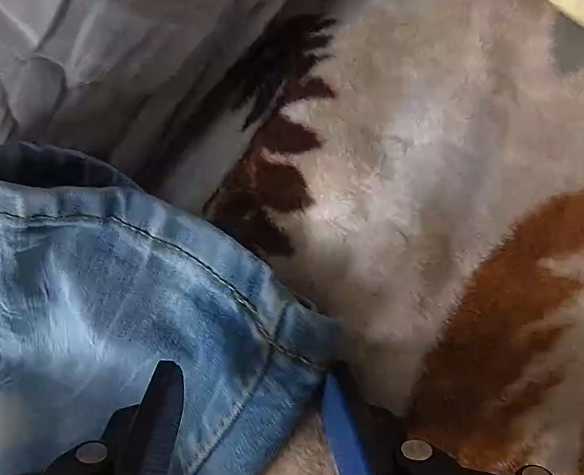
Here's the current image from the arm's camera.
How far is the grey quilt located at column 20, row 1 from the blanket located at column 546, row 239?
15.8 cm
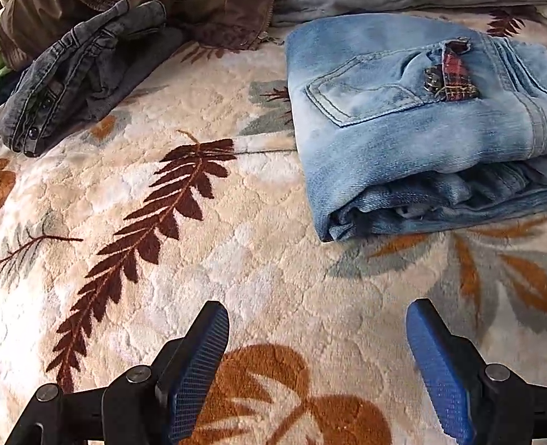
How far is the spot at column 193, row 30 from the spot at column 267, row 21?
9.6 cm
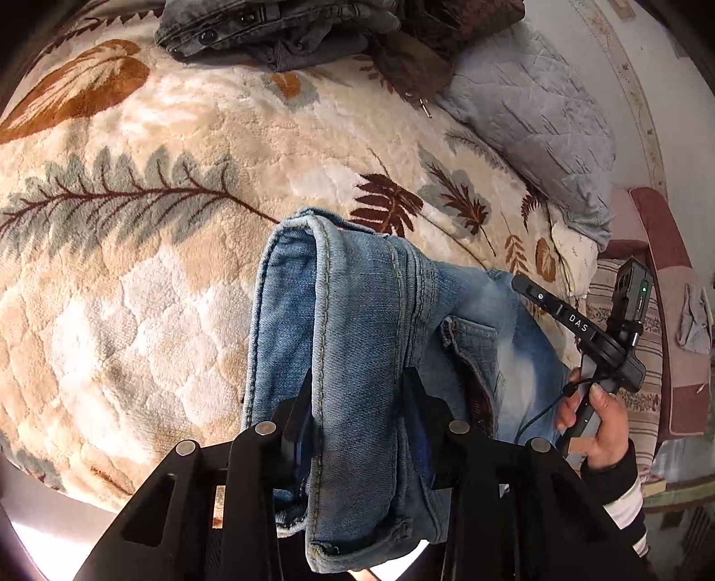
How far is the spot at column 293, row 143 from the cream leaf-patterned blanket located at column 148, row 277?
13.1 cm
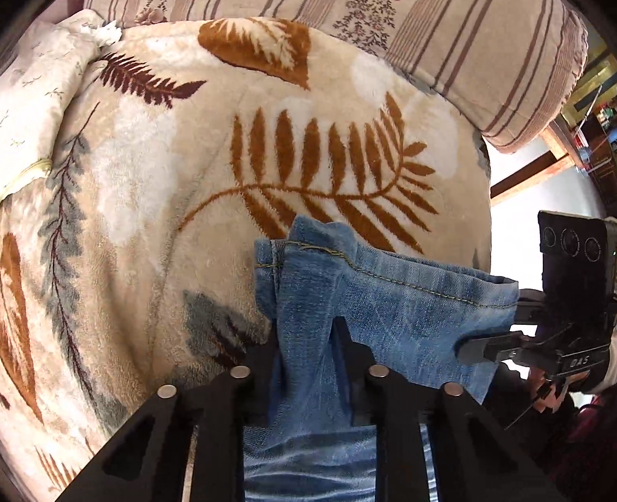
How far is the spot at column 221, row 129 from the blue denim pants located at column 390, row 305?
17.4 cm
